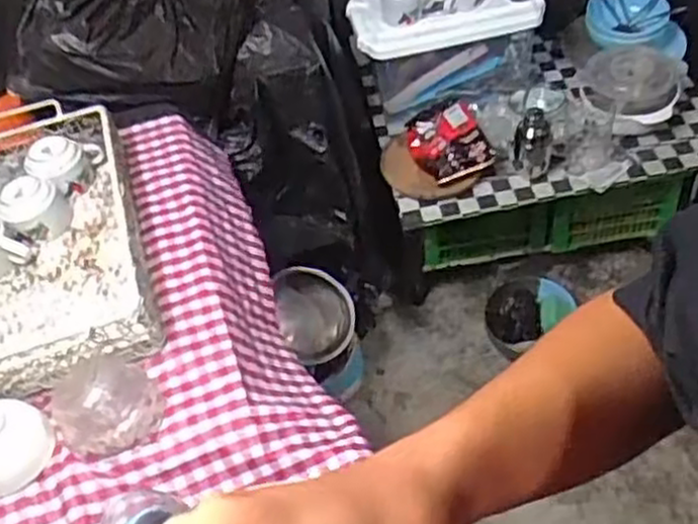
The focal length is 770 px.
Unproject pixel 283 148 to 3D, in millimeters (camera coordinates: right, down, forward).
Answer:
(-117, -205, 1402)

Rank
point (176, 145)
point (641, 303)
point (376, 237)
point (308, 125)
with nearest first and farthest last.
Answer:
point (641, 303), point (176, 145), point (308, 125), point (376, 237)

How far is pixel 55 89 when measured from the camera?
1.212 m

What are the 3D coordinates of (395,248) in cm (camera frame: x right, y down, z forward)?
(10.6, -3.1, 175.7)

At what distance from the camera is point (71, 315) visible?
99.6 centimetres

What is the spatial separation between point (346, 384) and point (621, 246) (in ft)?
2.585

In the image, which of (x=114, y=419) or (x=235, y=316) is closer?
(x=114, y=419)

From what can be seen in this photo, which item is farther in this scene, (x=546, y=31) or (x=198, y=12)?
(x=546, y=31)

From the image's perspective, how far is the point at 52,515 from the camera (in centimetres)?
83.2

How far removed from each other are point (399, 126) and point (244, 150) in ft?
1.770

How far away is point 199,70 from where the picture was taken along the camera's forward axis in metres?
1.251

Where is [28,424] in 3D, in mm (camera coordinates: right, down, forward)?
(-355, 181, 875)

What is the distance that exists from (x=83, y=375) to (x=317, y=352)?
0.845 meters

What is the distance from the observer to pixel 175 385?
0.910 metres

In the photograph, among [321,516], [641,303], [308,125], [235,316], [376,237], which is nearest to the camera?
[321,516]

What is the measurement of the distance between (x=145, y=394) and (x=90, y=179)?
0.405 m

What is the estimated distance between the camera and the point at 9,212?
1054 mm

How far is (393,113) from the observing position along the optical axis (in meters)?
1.765

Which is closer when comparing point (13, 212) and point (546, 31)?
point (13, 212)

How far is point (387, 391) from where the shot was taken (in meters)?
1.779

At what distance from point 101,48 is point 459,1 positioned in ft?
2.582

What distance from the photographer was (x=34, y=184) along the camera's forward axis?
1075 mm

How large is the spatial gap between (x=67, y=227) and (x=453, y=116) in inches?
32.57
